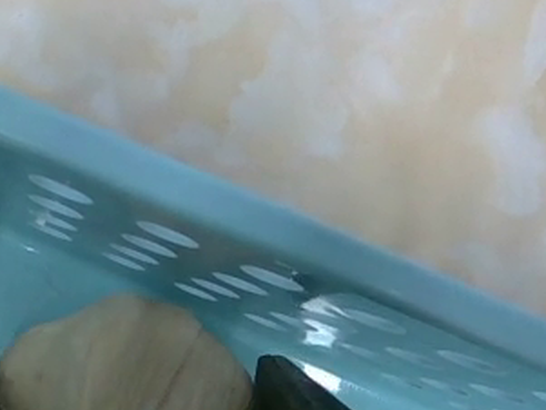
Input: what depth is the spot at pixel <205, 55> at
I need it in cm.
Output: About 17.9 cm from the camera.
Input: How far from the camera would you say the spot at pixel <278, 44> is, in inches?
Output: Somewhere near 7.3 in.
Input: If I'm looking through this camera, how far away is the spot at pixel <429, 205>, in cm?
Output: Roughly 19.0 cm from the viewpoint.
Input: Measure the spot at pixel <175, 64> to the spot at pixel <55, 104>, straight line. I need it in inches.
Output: Around 1.1 in.
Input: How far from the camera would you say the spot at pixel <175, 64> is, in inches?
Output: Approximately 7.0 in.
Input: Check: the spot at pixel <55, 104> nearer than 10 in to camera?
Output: Yes.
